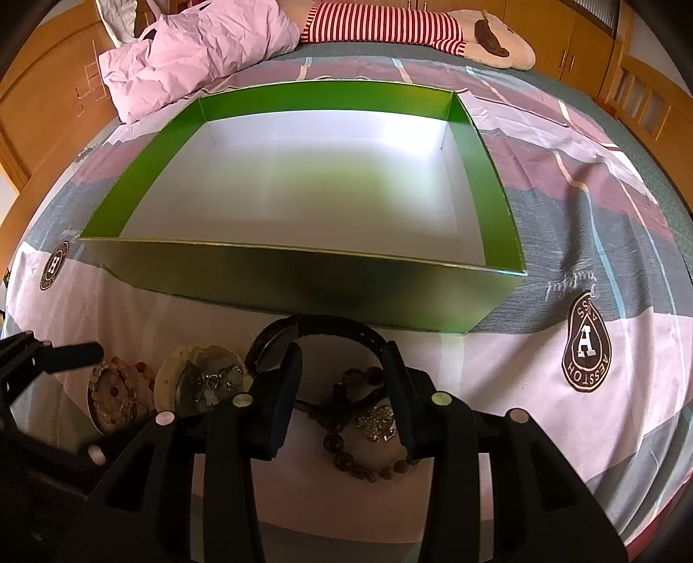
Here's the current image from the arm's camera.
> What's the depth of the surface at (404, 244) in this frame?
Approx. 7.4 inches
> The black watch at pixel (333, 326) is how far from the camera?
Approx. 5.2 inches
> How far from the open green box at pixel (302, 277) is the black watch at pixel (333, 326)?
Approx. 1.2 inches
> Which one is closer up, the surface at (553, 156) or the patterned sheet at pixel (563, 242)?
The patterned sheet at pixel (563, 242)
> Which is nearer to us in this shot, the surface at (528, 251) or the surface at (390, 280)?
The surface at (390, 280)
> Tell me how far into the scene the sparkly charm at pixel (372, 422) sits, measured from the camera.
Approx. 5.0 inches
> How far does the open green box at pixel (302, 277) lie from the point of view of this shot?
Approx. 4.7 inches
